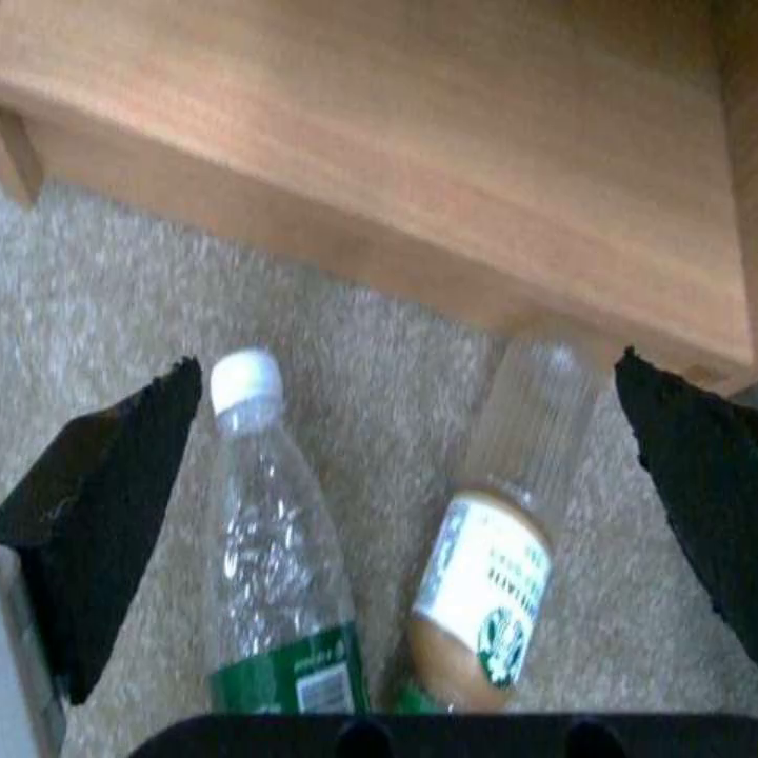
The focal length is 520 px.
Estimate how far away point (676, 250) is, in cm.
27.5
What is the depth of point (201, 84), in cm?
23.0
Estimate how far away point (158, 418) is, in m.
0.10
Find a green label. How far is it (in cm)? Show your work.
Pixel: (312, 675)
Edges: (211, 693), (361, 667)
Apparent size = sqrt((361 - 211)**2 + (693 - 667)**2) = 152 px
Actual size ~ 5.8 cm
Depth = focal length * actual size / apparent size = 520 * 5.8 / 152 = 19.8 cm
